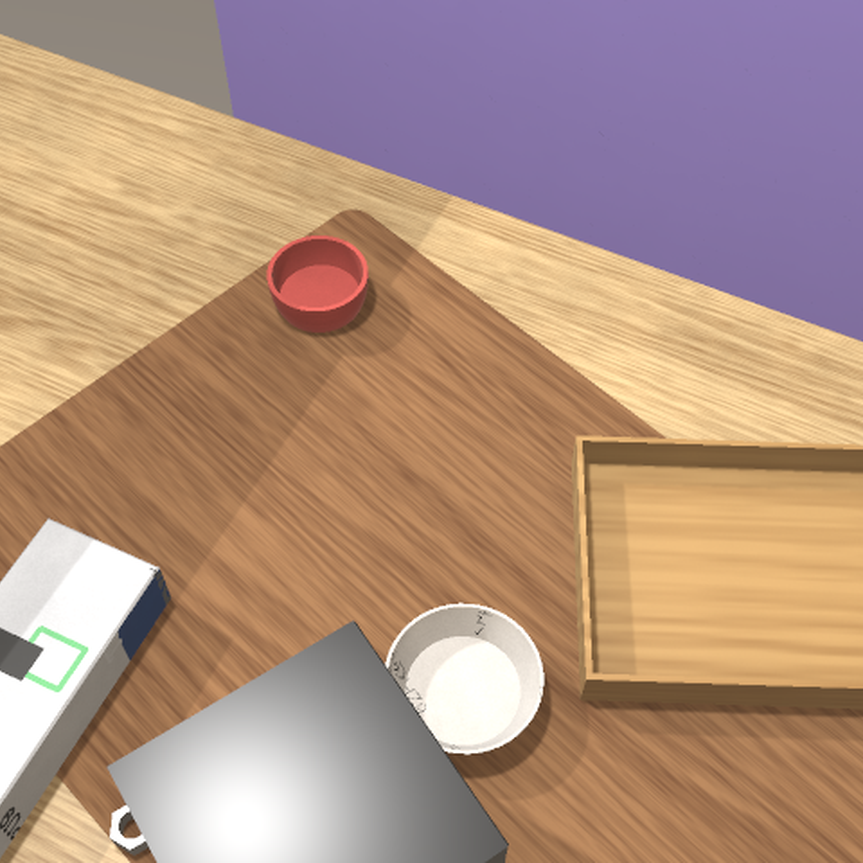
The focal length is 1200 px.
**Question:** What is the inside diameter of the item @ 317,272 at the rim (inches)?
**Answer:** About 1.4 inches.

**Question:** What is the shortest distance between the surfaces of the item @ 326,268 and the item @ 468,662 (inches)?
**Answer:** About 5.2 inches.

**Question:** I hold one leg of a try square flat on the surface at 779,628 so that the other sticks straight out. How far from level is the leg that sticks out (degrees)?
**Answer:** About 90 degrees.

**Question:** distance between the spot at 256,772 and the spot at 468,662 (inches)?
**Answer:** About 4.2 inches.

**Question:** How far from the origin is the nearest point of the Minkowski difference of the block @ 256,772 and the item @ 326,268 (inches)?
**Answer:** About 6.2 inches.

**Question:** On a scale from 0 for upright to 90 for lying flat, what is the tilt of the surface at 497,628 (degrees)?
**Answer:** About 26 degrees.

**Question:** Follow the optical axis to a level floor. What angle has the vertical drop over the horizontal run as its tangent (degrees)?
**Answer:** About 56 degrees.

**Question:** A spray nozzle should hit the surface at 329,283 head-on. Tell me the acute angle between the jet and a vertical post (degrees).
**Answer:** About 0 degrees.

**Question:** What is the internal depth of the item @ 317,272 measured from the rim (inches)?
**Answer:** About 0.5 inches.

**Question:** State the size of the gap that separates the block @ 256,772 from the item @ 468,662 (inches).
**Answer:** About 0.2 inches.

